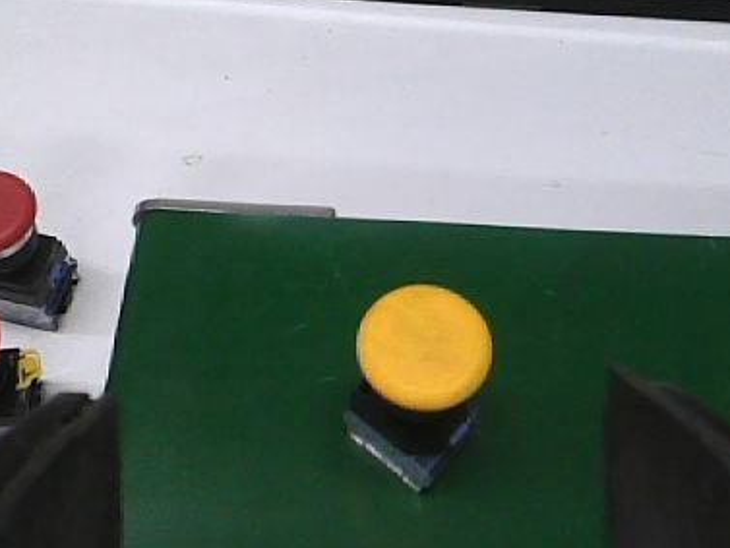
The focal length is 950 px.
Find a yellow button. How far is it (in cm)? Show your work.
Pixel: (423, 339)
Opposite edges: (357, 348), (490, 348)
Size in pixels = 490 - 357 = 133 px
Real size ~ 3.9 cm
Depth = focal length * real size / size in pixels = 950 * 3.9 / 133 = 27.9 cm
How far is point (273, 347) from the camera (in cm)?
34.4
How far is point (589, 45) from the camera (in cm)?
51.3
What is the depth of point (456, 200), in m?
0.459
